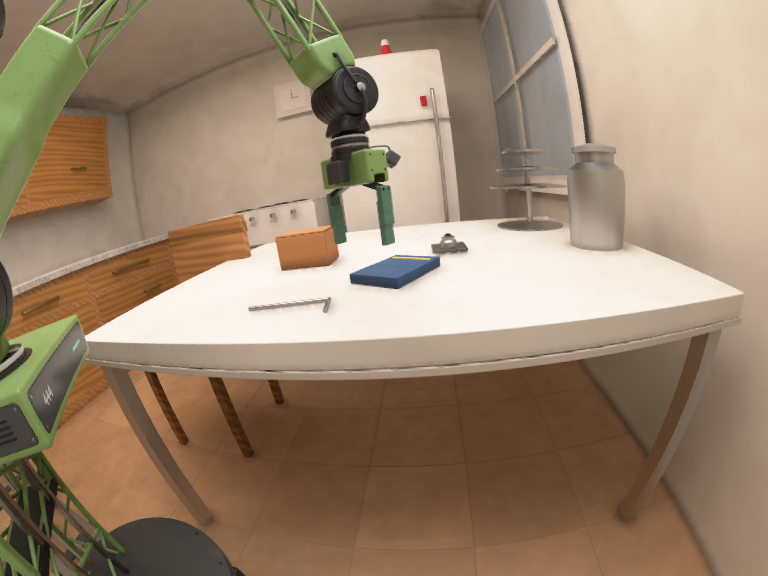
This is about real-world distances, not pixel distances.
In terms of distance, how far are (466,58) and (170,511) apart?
3.643m

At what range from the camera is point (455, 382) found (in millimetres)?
1511

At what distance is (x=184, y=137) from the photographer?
9.210 feet

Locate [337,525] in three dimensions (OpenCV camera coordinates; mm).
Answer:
(-147, 749, 816)

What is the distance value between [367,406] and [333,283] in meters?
0.887

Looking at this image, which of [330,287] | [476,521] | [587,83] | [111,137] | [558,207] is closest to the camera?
[330,287]

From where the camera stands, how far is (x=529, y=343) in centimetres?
41.8

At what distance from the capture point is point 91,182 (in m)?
2.111

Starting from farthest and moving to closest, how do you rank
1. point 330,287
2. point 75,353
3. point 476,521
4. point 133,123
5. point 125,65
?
point 133,123
point 125,65
point 476,521
point 330,287
point 75,353

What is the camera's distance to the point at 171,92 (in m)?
2.641

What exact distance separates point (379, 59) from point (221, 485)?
2444 millimetres

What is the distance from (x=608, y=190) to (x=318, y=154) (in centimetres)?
261.0

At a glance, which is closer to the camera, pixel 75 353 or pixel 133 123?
pixel 75 353

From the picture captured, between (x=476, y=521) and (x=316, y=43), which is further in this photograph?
(x=476, y=521)

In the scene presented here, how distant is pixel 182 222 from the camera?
312.1 centimetres

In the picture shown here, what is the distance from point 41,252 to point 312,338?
11.191 feet

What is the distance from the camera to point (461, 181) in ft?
8.933

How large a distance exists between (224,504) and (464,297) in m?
1.101

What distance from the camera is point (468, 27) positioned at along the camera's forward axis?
7.310 ft

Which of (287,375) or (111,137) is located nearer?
(287,375)

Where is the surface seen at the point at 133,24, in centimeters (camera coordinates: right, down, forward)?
(-183.0, -192.5, 125.4)

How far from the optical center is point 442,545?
0.710 metres

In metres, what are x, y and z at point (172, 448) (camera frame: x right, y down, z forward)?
(-0.989, 0.750, 1.147)
